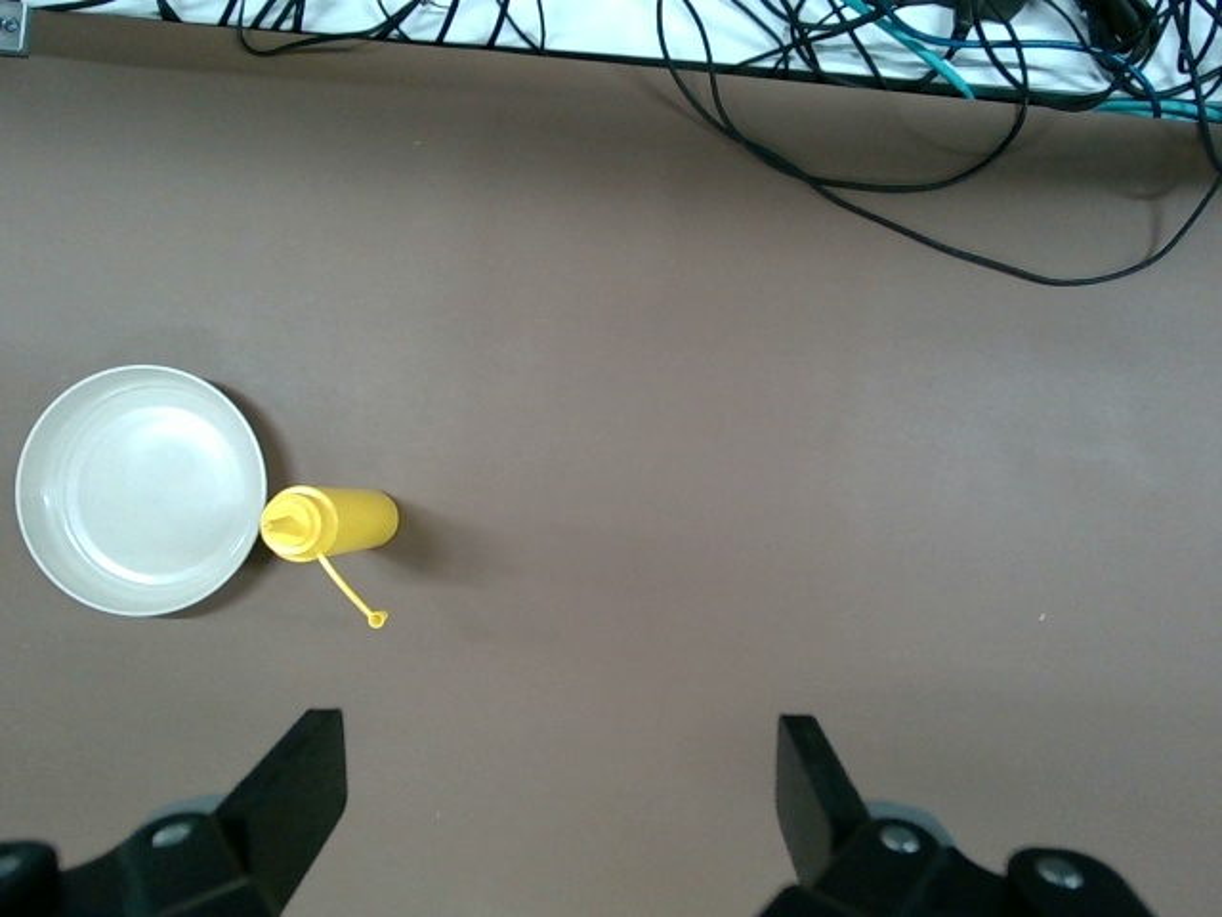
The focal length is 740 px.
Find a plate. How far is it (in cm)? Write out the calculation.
Position in the image: (142, 478)
Edges: (140, 365), (140, 616)
Apparent span = 616 − 365 = 251 px
True span ≈ 19.9 cm
Depth = focal length × true span / apparent span = 740 × 19.9 / 251 = 58.7 cm
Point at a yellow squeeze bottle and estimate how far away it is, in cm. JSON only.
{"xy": [312, 524], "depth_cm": 45.3}
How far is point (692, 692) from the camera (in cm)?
59.3
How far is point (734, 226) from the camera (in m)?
0.61
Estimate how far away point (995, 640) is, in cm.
59.2
